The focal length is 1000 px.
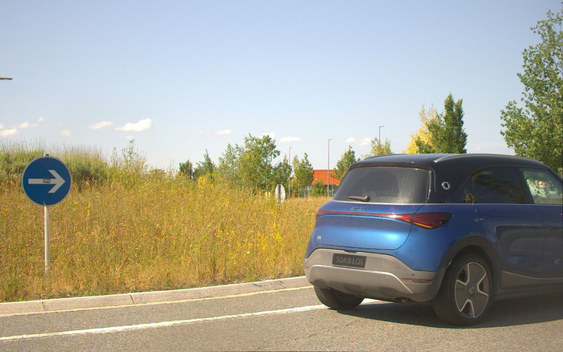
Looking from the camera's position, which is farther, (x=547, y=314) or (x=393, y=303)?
(x=547, y=314)

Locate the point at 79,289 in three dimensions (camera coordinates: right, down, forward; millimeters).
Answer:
(-2315, 1346, 11631)

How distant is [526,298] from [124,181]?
11916 mm

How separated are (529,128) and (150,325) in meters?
42.2

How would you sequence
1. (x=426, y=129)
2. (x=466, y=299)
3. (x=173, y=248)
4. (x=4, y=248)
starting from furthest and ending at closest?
1. (x=426, y=129)
2. (x=173, y=248)
3. (x=4, y=248)
4. (x=466, y=299)

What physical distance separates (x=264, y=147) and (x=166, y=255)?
61.2 m

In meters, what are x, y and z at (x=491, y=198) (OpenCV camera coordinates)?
(2.13, 0.26, 10.09)

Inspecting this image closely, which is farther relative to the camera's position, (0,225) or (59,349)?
(0,225)

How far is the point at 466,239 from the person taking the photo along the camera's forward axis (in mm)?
9217

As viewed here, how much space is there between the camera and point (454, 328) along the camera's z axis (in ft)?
29.5

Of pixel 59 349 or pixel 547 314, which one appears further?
pixel 547 314

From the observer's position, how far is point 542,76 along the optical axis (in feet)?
170

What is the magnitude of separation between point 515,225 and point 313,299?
83.4 inches

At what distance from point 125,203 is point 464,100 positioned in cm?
4311

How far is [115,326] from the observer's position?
9.53m

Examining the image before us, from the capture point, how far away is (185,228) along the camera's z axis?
15846 mm

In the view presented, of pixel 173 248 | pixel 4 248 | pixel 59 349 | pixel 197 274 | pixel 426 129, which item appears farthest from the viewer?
pixel 426 129

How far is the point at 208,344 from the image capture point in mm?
8553

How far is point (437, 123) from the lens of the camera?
215ft

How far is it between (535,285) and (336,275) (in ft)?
6.69

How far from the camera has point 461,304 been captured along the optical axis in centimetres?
913

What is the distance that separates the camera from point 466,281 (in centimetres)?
917

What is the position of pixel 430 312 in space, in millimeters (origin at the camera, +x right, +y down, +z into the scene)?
(1355, 1247, 9017)
